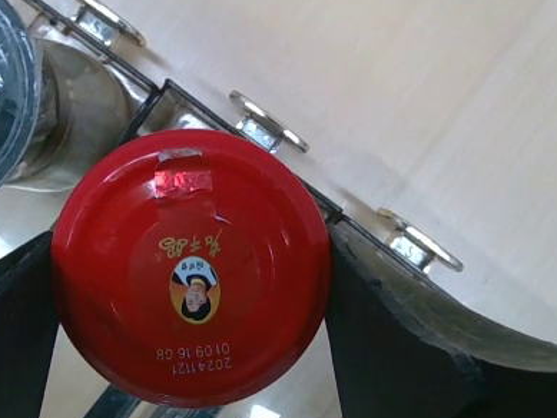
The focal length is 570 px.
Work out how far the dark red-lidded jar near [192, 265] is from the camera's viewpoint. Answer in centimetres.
12.9 centimetres
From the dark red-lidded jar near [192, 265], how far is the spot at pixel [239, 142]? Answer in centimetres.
3.0 centimetres
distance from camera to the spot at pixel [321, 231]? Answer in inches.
5.4 inches
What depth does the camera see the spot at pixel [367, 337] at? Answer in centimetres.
10.4 centimetres
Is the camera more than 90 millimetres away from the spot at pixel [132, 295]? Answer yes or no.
yes
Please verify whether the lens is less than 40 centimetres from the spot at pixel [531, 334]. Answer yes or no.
yes
